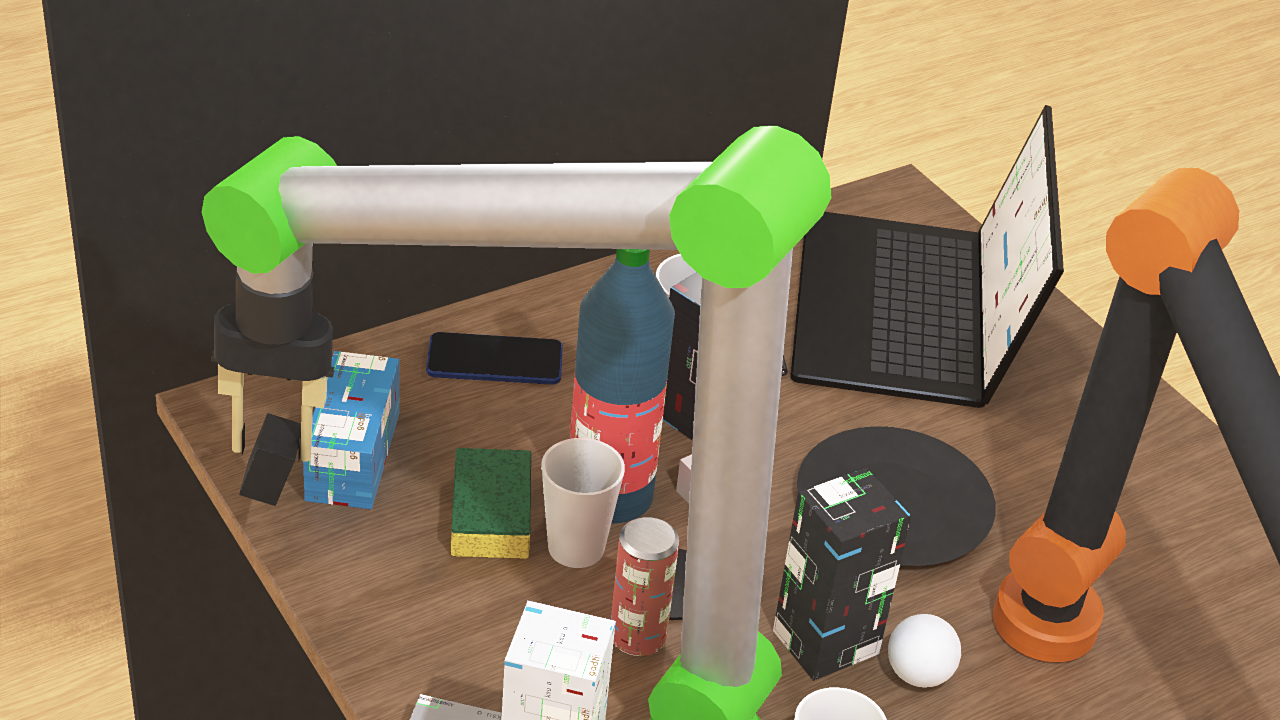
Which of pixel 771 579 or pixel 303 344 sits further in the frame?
pixel 771 579

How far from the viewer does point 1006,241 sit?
7.263ft

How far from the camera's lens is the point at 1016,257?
7.065 ft

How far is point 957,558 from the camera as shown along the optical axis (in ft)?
6.391

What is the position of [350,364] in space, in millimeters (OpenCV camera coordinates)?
(-289, 4, 1983)

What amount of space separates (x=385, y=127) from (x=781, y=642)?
30.41 inches

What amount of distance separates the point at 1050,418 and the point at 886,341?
7.72 inches

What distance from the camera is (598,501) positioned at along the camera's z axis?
1.830 meters

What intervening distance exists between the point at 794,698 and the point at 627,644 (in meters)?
0.159

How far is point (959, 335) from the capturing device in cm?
219.7

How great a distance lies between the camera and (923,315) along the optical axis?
222.1cm

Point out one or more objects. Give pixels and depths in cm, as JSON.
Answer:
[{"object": "sponge", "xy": [491, 503], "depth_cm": 190.1}, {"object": "bottle", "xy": [624, 372], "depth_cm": 182.2}]

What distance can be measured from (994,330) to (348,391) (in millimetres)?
702

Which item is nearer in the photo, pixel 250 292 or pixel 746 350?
pixel 746 350

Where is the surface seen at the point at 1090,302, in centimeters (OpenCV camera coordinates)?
(86.6, -11.1, 381.6)

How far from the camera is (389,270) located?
2363mm

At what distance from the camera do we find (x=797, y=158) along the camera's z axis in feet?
4.445
